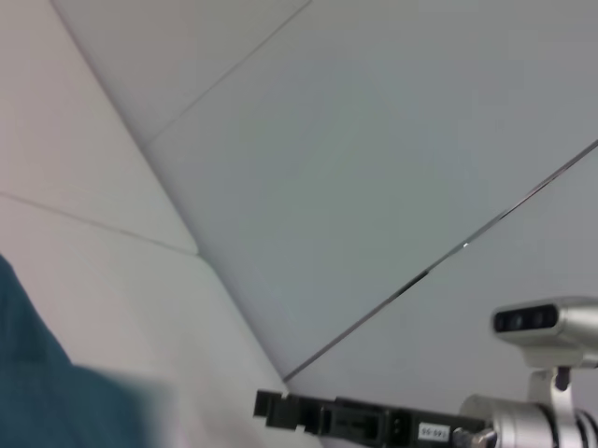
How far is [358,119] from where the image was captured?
71.6cm

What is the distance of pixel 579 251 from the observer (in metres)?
0.625

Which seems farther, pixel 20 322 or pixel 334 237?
pixel 334 237

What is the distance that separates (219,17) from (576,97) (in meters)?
0.472

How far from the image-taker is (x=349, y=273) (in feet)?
2.268

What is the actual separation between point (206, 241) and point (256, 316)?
0.122m

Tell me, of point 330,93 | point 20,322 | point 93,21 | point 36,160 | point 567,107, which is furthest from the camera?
point 93,21

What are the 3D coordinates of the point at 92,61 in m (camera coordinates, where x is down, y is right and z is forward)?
(-0.249, -0.298, 0.857)

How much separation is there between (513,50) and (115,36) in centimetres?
55.6

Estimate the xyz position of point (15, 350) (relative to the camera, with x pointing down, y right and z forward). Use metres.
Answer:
(0.068, -0.152, 0.315)

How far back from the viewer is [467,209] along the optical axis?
664 mm

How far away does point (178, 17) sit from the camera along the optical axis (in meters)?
0.821

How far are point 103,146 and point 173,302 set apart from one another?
9.36 inches

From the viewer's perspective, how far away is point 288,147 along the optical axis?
73.9 cm

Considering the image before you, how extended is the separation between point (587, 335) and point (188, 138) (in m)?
0.574

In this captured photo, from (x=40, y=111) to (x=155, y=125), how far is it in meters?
0.231

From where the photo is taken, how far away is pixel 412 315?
2.182 feet

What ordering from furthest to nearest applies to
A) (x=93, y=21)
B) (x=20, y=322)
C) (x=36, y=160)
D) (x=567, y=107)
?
(x=93, y=21)
(x=567, y=107)
(x=36, y=160)
(x=20, y=322)

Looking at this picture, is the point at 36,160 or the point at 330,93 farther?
the point at 330,93

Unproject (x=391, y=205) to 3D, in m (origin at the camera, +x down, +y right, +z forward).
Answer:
(-0.027, 0.119, 0.689)

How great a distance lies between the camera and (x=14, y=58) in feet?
2.035

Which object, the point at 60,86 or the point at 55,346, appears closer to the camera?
the point at 55,346

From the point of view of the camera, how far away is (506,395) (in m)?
0.625
